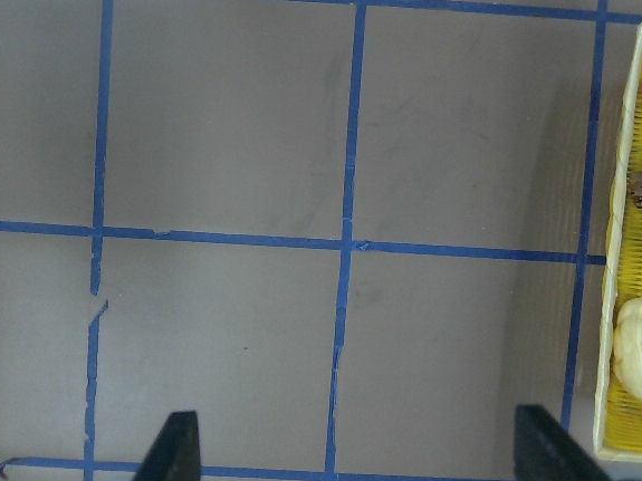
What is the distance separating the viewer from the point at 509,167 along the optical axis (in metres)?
0.51

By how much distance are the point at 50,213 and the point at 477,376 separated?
0.45m

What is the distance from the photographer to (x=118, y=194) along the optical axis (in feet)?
1.64

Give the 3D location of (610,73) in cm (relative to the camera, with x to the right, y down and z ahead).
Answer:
(28.2, -16.3, 50.5)

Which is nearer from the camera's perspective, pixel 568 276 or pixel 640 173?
pixel 640 173

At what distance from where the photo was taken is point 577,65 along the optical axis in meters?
0.50

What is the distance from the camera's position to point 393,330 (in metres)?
0.52

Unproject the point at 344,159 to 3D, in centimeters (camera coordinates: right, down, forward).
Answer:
(2.3, -7.9, 50.4)

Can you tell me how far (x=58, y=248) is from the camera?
501 mm

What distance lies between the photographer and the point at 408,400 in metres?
0.52

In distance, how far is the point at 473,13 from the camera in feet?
1.63

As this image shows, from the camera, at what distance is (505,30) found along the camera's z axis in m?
0.50

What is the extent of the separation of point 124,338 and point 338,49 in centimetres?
35.1

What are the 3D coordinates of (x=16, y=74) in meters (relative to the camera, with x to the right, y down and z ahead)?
(-0.291, -0.159, 0.488)

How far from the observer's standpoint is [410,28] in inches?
19.52

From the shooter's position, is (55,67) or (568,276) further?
(568,276)

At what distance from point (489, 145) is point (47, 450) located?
533 millimetres

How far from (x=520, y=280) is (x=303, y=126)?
0.26 meters

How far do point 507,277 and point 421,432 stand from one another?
0.586 ft

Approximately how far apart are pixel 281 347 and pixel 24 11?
40.6 centimetres
